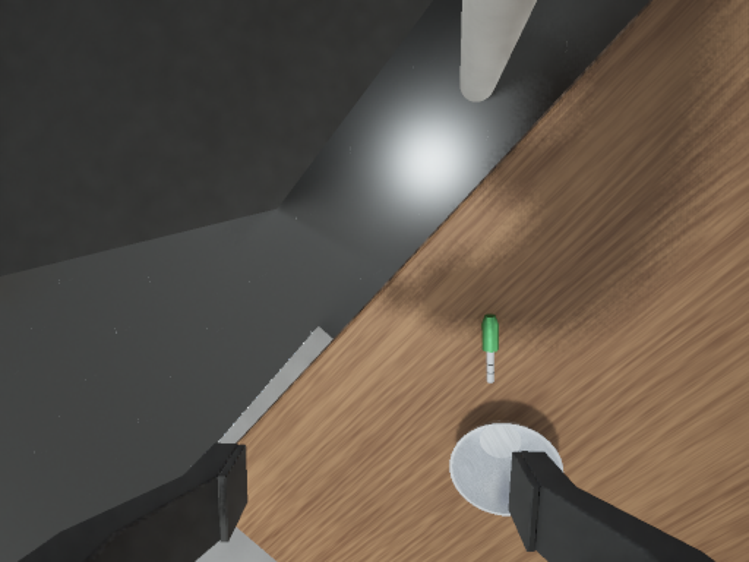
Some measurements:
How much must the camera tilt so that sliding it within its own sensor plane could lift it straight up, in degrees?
~71 degrees
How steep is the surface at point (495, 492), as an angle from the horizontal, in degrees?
~59 degrees
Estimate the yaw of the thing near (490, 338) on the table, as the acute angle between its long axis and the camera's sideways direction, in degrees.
~86 degrees
